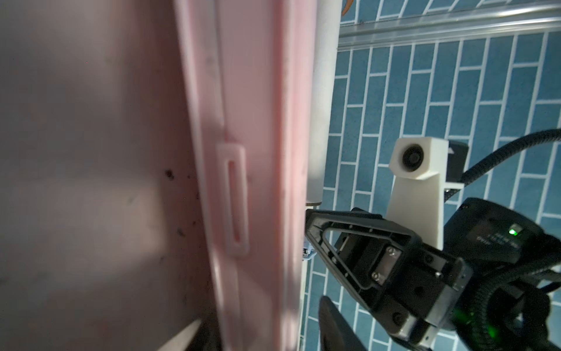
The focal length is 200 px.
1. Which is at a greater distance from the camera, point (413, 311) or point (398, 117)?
point (398, 117)
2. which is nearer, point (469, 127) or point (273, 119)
point (273, 119)
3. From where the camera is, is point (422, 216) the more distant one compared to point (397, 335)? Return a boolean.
True
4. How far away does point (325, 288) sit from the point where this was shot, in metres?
0.529
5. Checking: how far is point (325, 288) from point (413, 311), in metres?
0.438
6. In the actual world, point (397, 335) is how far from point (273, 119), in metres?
0.153
